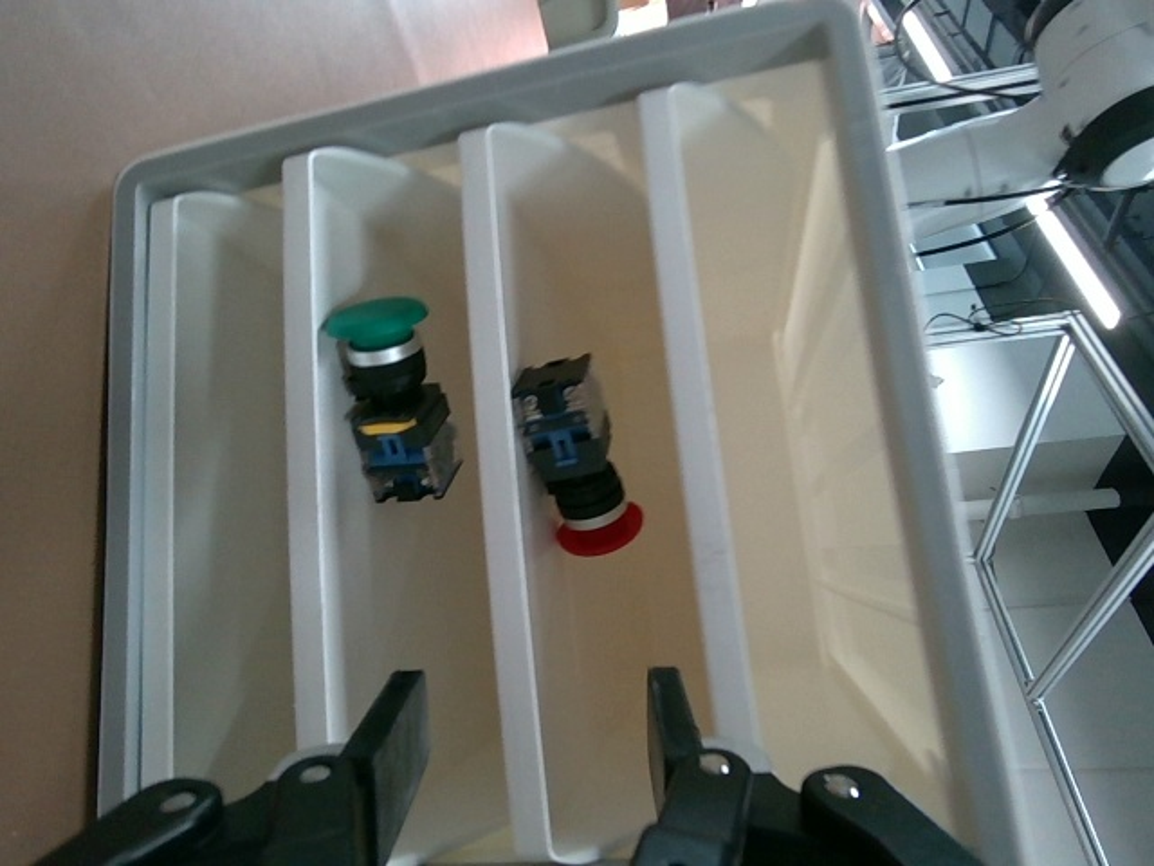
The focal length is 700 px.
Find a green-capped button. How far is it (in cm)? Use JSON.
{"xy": [370, 325], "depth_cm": 25.8}
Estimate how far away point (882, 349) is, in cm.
21.1
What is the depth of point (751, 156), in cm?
28.2
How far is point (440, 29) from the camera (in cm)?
71.1
